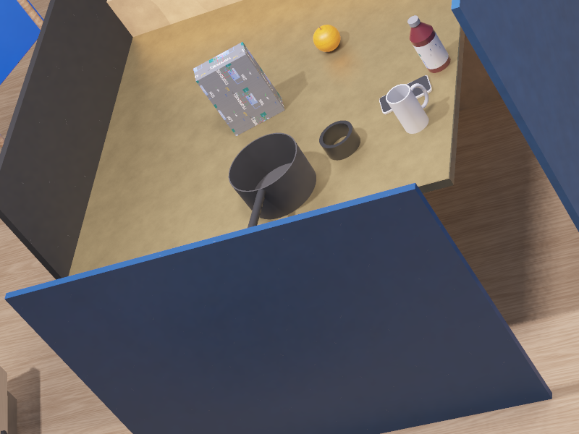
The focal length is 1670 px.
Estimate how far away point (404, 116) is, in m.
4.207
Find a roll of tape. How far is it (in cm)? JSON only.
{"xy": [343, 145], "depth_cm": 429.0}
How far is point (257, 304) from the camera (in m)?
4.198
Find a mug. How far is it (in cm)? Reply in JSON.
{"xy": [408, 107], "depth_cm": 419.0}
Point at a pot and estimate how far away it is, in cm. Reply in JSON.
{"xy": [272, 176], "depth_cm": 440.7}
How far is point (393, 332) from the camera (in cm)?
421.7
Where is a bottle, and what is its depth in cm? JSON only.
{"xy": [428, 45], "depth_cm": 430.4}
